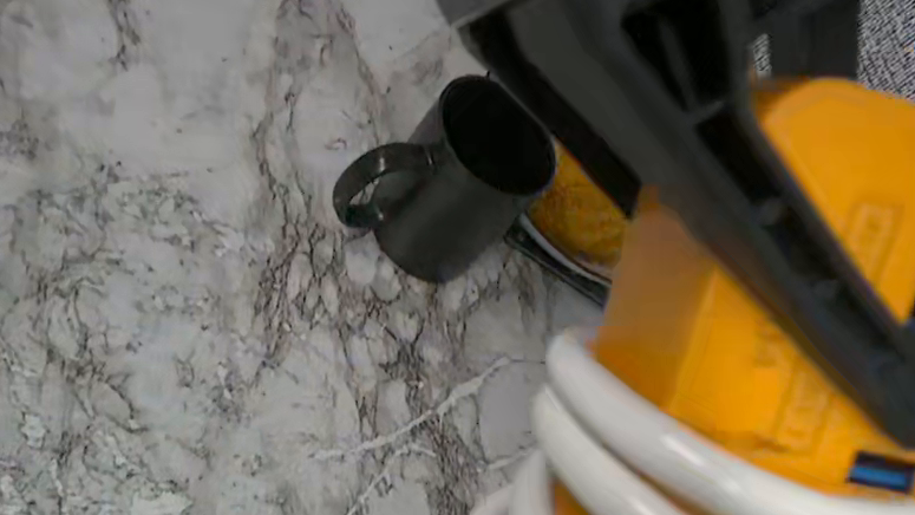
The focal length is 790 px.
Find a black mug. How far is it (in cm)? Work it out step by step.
Location: (437, 193)
Edge pixels: (410, 139), (498, 238)
Span in pixels = √((498 − 410)² + (238 − 139)²) = 132 px
True span ≈ 7.3 cm
Depth = focal length × true span ÷ span in pixels = 790 × 7.3 ÷ 132 = 43.7 cm
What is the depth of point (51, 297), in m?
0.391
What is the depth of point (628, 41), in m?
0.087
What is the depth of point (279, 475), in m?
0.416
